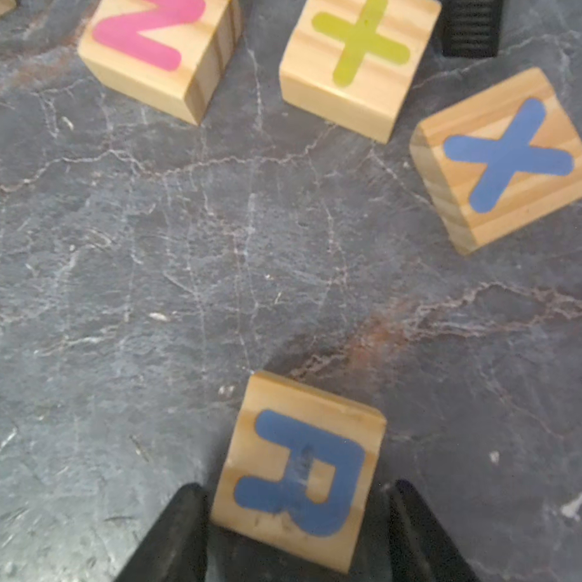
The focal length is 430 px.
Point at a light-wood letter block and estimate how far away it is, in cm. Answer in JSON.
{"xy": [361, 33], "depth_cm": 9.8}
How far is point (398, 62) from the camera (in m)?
0.10
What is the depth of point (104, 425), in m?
0.10
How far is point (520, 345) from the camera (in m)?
0.10
